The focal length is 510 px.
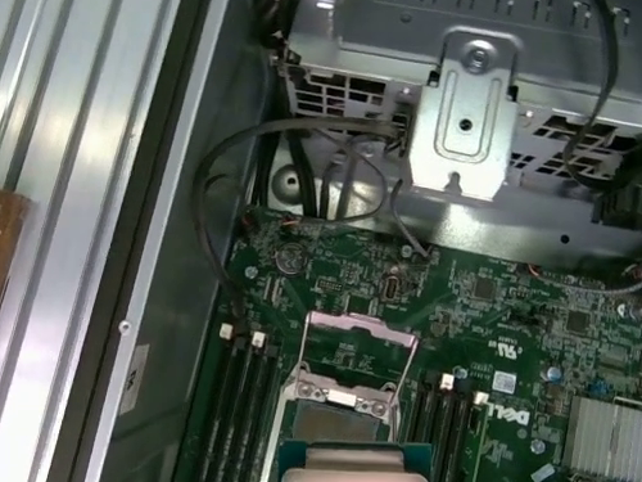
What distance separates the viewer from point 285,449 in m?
0.151

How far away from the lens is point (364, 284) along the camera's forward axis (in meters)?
0.329

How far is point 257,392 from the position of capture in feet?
1.032

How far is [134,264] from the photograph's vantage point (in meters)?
0.182

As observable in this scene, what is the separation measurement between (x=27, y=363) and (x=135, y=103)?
0.678ft

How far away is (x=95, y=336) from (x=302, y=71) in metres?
0.177

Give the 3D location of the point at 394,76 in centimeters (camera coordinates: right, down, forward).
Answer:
(3.8, -8.4, 26.9)

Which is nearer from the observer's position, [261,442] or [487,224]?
[261,442]

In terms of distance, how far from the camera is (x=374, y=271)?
0.330 m

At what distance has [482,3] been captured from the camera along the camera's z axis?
10.71 inches

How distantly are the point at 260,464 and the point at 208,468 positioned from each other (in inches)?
1.27

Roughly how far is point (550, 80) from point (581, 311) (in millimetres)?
145

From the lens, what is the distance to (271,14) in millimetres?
271

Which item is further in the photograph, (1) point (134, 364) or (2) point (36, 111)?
(2) point (36, 111)

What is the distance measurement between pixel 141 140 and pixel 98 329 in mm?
72

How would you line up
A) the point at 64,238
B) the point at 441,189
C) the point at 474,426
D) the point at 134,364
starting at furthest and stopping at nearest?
the point at 64,238 → the point at 474,426 → the point at 441,189 → the point at 134,364

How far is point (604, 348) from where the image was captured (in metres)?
0.319

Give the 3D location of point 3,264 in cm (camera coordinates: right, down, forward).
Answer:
(-22.8, 1.6, 35.0)

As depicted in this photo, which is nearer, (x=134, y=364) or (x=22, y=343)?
(x=134, y=364)

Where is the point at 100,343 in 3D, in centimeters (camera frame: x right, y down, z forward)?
(-7.9, 3.7, 17.6)

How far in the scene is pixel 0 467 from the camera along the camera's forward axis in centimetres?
33.3

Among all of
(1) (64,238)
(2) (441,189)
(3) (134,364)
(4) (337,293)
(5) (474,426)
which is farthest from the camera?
(1) (64,238)

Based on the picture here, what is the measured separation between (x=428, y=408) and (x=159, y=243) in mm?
204
